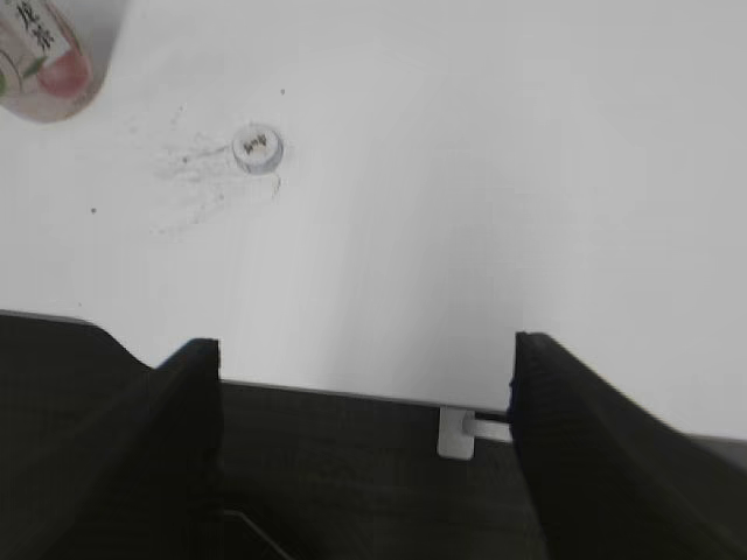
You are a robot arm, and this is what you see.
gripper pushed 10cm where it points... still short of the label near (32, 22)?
Yes.
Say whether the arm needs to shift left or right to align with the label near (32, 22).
Left.
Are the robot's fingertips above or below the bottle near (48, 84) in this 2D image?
Below.
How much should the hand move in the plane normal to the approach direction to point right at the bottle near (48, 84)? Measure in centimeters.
18.4cm left, then 2.6cm up.
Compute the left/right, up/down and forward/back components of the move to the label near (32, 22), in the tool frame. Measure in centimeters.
17.6cm left, then 6.0cm up, then 23.7cm forward.
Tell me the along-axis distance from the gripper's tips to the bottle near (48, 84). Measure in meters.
~0.255m.
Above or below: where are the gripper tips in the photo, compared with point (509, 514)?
Above.
